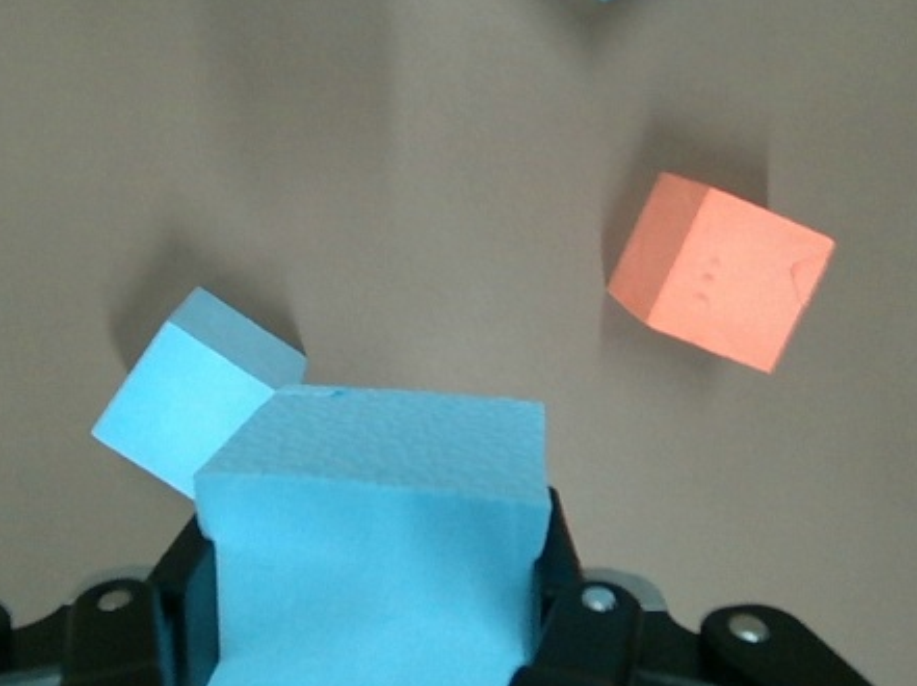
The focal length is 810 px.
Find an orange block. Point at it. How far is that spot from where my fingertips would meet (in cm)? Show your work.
Where the fingertips would meet: at (382, 562), depth ≈ 16.4 cm
Orange block: at (720, 271), depth ≈ 32.9 cm
Ahead = object depth − fingertip depth = 32.9 − 16.4 = 16.5 cm
Right of the fingertips ≈ 12.8 cm
Down from the fingertips ≈ -5.7 cm
Distance = √(ahead² + right² + down²) = √(16.5² + 12.8² + (-5.7)²) = 21.6 cm
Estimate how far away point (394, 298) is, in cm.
38.2
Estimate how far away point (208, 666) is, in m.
0.134
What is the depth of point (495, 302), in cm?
38.6
